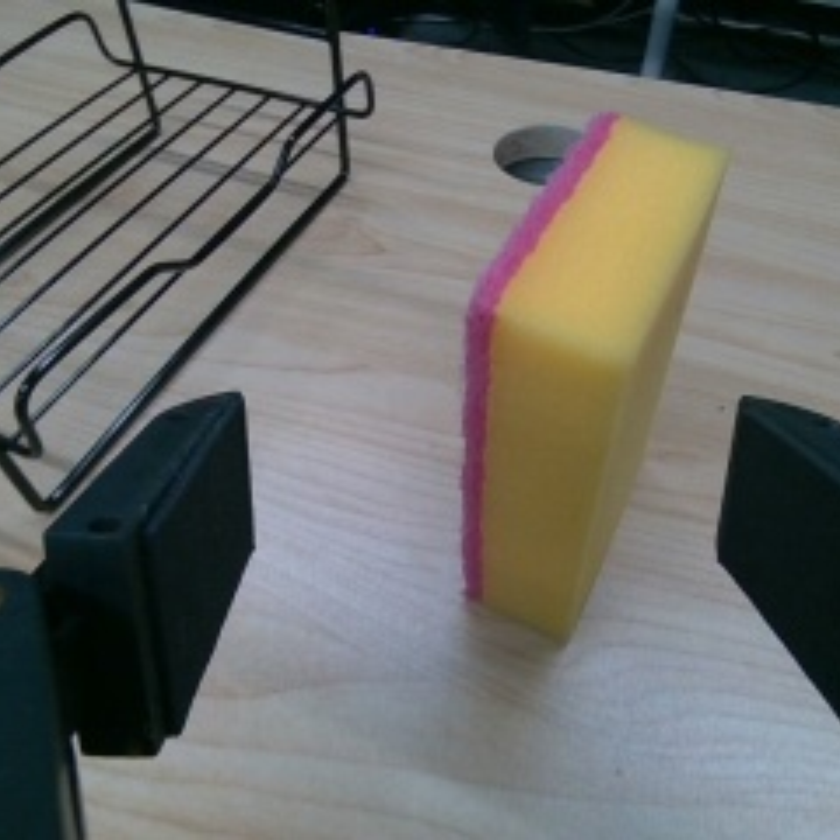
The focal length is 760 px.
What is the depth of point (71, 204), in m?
0.337
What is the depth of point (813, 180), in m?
0.331
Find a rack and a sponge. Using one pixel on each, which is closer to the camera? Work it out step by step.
Rack: at (15, 264), depth ≈ 31.0 cm
Sponge: at (582, 369), depth ≈ 12.3 cm
Depths: 12.3 < 31.0
Closer: sponge
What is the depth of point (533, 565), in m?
0.177
